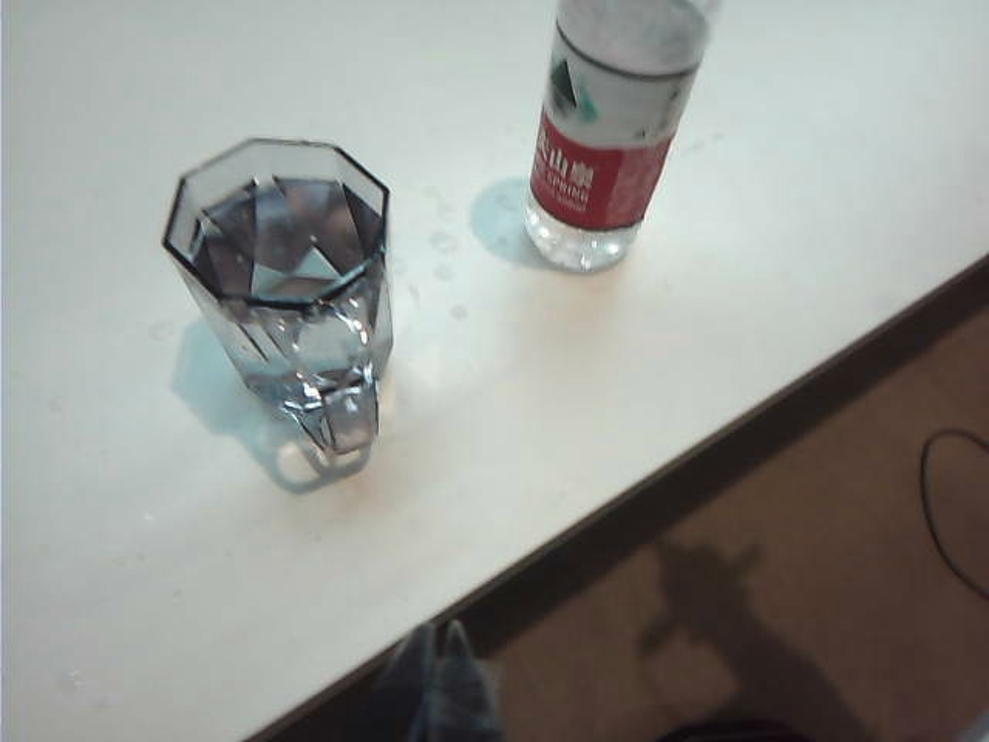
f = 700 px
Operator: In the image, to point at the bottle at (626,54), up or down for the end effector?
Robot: Up
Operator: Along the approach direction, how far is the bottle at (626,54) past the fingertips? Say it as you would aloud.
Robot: Twenty-five centimetres
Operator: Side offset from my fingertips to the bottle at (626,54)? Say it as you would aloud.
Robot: Five centimetres right
